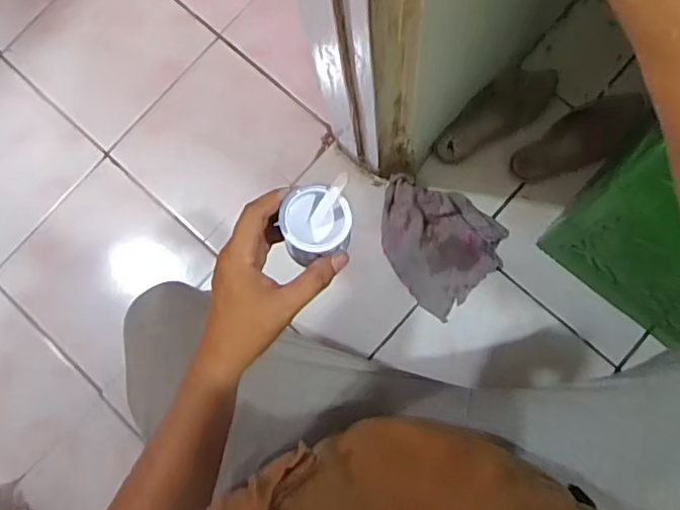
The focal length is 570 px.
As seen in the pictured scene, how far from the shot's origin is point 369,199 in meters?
0.95

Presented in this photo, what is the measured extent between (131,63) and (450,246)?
0.69 m

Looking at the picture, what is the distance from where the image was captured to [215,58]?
106.3cm

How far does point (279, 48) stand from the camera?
40.62 inches

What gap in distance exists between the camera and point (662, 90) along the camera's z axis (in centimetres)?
26.1

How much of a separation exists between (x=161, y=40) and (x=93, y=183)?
296 millimetres

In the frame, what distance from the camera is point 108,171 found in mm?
1050

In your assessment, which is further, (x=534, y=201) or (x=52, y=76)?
(x=52, y=76)

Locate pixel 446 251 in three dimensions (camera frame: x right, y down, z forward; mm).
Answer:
(178, -6, 952)

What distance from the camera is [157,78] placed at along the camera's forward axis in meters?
1.07

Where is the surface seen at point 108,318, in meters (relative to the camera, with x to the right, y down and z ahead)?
(-0.409, 0.112, 1.010)

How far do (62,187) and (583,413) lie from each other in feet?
3.07

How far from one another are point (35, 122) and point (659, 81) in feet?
3.56

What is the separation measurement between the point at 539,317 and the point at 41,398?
33.93 inches

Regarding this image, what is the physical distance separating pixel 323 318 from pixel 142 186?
1.377 feet

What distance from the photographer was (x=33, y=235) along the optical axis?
104.9 cm

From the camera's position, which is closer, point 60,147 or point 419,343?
point 419,343

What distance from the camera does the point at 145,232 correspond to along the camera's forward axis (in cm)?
102.8

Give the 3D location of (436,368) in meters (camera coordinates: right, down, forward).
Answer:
(0.160, 0.188, 0.946)

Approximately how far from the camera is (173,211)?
1028mm
